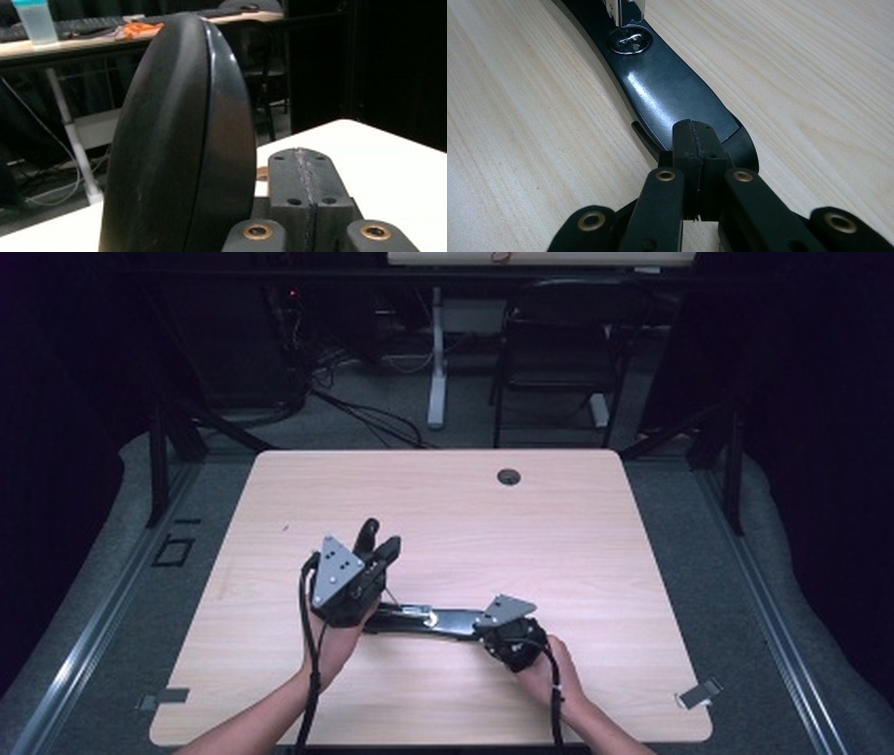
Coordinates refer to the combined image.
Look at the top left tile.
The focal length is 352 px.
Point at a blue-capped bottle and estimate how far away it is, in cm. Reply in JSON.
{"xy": [32, 16], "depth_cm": 107.1}
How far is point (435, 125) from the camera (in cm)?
121.6
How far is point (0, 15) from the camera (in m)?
1.469
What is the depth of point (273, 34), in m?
1.181
